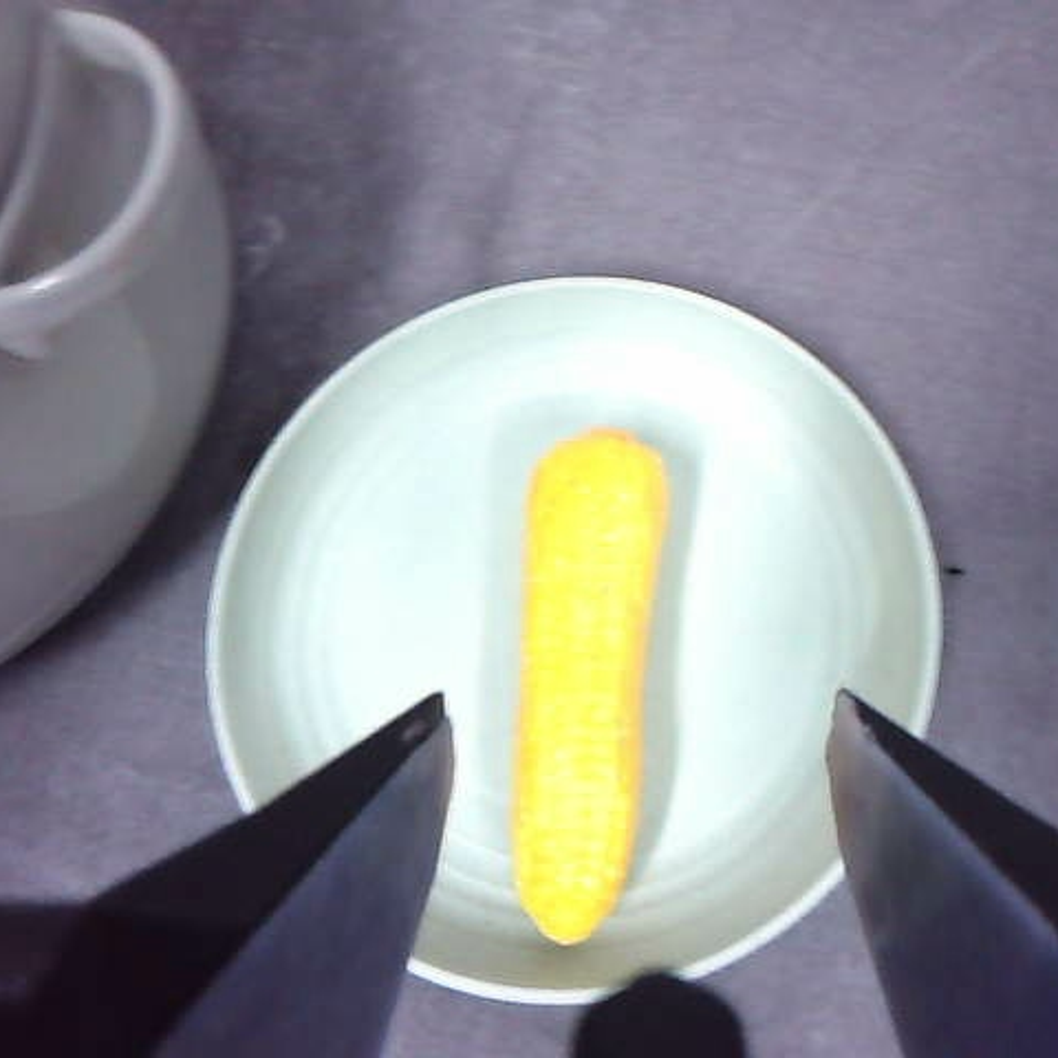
Quick one: depth of the corn?
a. 26.6 cm
b. 45.5 cm
a
What's the real length of the corn, longest dimension?
a. 6.4 cm
b. 27.5 cm
c. 13.3 cm
d. 56.9 cm
c
In this image, is the corn narrower than 1 cm?
a. Yes
b. No
b
